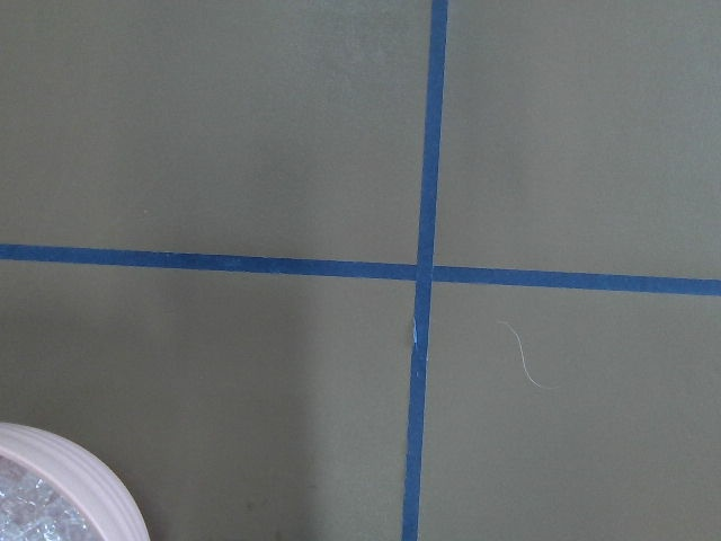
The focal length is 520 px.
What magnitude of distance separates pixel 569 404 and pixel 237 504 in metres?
0.221

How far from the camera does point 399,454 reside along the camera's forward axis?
0.331m

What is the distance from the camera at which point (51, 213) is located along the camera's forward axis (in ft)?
1.079

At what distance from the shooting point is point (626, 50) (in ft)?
1.080

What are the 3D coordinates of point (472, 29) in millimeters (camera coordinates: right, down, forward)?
(70, -151, 329)

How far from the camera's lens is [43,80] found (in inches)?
12.91

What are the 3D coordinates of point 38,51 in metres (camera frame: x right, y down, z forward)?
(-0.204, -0.138, 0.328)

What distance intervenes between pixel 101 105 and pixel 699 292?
1.302 ft

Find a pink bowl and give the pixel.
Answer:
[83, 469]

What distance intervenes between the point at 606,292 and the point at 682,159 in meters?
0.097

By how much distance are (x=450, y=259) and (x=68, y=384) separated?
0.836 feet

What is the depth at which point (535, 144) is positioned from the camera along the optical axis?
32.9cm

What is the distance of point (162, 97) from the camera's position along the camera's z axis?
32.8 centimetres

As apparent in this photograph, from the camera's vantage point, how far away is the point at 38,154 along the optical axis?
328mm

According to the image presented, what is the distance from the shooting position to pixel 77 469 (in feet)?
0.844
